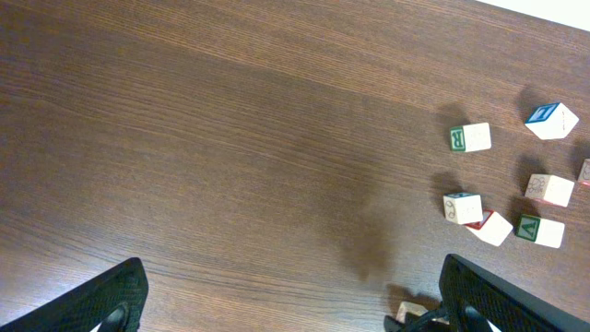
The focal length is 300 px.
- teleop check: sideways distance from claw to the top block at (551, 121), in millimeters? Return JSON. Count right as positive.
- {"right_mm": 299}
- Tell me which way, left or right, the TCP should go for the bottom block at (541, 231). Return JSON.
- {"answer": "right"}
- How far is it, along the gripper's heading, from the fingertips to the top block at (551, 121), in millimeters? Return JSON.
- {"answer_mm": 264}
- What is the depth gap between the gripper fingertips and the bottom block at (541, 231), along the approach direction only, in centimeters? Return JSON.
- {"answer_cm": 21.1}
